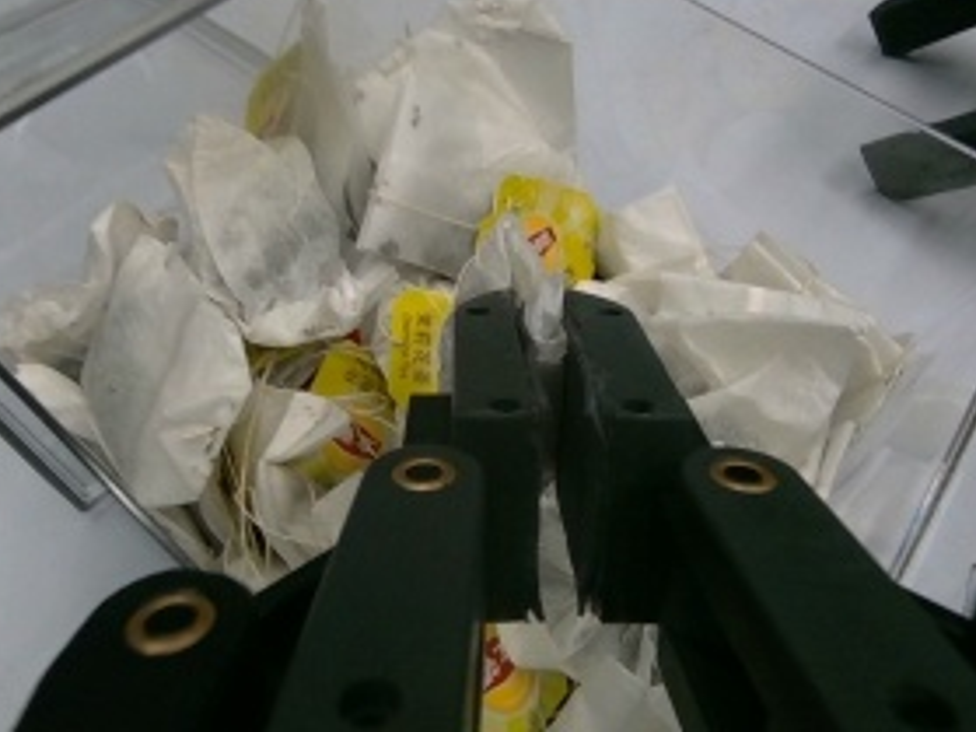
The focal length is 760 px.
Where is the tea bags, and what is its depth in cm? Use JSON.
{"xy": [299, 243], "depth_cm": 16.2}
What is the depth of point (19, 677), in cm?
16.9
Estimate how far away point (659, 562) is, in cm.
8.0
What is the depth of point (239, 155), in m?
0.166
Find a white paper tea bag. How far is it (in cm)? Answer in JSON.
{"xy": [515, 267], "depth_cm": 12.2}
